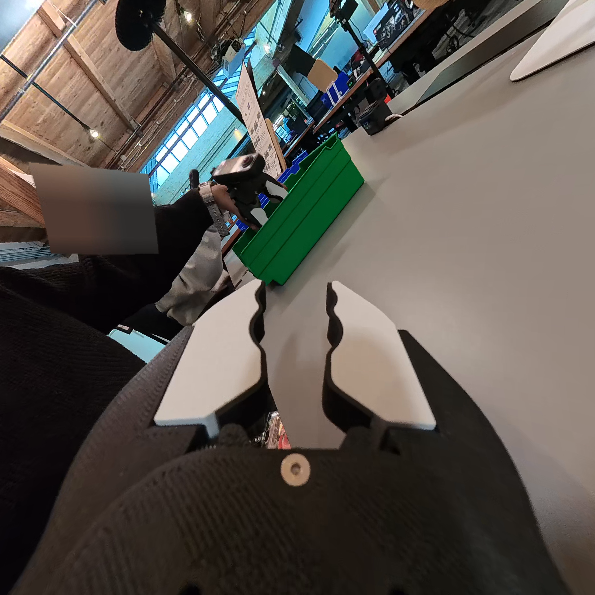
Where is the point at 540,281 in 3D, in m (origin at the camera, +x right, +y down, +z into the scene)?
(0.145, -0.010, 0.149)

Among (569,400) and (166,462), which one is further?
(569,400)

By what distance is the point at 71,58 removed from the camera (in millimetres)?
3113

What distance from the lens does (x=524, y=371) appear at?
12.9 centimetres

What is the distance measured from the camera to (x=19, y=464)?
198 millimetres

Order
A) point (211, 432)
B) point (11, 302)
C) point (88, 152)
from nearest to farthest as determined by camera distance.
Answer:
point (211, 432)
point (11, 302)
point (88, 152)

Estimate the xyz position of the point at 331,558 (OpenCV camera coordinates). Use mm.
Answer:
(5, 42, 40)

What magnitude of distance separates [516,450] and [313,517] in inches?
4.84

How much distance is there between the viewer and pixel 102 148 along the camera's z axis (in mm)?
4762

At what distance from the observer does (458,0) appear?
55.04 inches

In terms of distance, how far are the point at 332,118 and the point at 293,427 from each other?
3.202m

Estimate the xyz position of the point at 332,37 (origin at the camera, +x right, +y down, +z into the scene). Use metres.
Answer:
(0.632, -4.662, 4.484)

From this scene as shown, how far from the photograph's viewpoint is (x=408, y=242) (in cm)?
26.9

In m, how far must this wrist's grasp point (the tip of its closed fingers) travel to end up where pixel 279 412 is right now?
0.170

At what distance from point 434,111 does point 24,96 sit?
4721mm

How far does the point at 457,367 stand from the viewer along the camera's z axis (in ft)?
0.508

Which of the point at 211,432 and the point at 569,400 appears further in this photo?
the point at 569,400

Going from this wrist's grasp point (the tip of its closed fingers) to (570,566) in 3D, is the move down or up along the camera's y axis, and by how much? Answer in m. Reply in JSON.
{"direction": "down", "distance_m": 0.101}

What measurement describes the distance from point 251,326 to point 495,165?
0.286 meters

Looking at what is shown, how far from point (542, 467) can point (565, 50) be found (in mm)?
397

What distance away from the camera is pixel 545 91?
9.74 inches

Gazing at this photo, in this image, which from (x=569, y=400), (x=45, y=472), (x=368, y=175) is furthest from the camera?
(x=368, y=175)

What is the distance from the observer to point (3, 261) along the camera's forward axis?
3.625 metres

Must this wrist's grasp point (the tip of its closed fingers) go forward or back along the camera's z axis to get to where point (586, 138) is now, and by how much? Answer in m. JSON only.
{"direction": "forward", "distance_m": 0.037}

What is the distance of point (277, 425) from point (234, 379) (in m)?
0.233

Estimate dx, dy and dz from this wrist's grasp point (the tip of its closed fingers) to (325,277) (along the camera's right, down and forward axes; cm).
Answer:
(4.2, -2.2, 22.3)

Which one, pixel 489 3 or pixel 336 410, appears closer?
pixel 336 410
